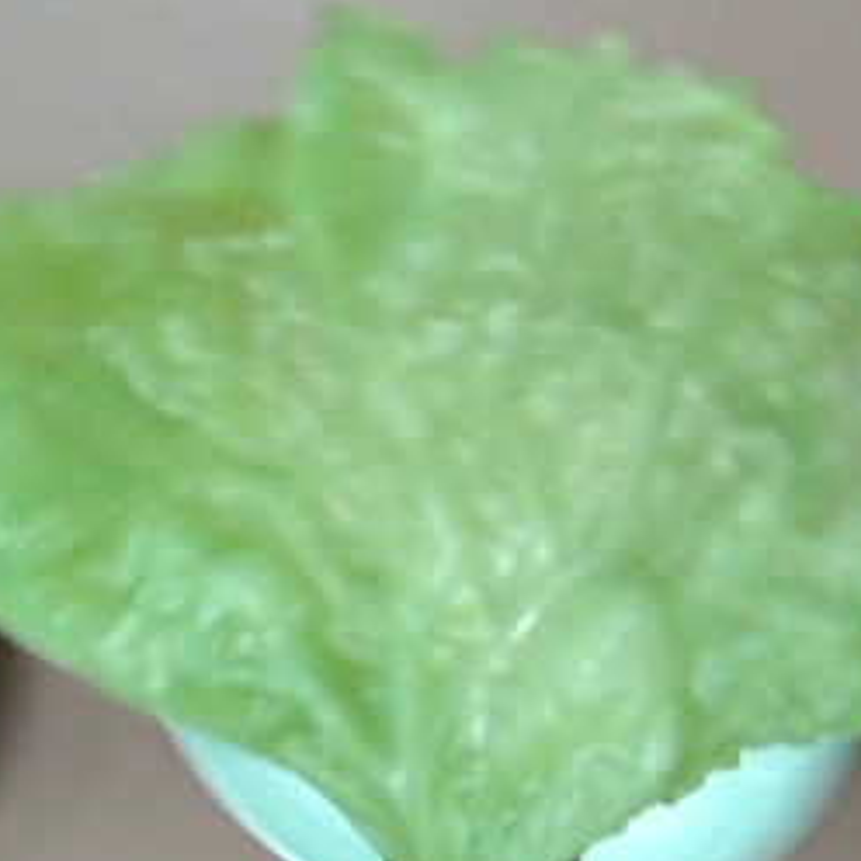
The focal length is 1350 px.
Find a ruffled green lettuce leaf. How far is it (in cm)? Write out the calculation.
Location: (435, 515)
Endpoints: (144, 163), (798, 744)
Size in pixels = sqrt((798 - 144)^2 + (744 - 163)^2) = 875 px
True size ≈ 9.0 cm
Distance = focal length * true size / size in pixels = 1350 * 9.0 / 875 = 13.9 cm
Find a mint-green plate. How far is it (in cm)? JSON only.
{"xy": [713, 845], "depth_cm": 37.6}
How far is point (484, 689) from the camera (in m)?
0.123
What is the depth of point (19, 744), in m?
0.418
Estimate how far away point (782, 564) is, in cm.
12.8
